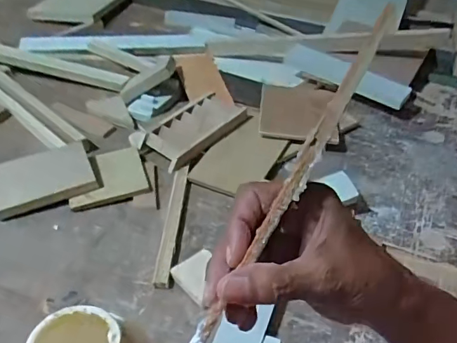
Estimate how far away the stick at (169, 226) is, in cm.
61.1
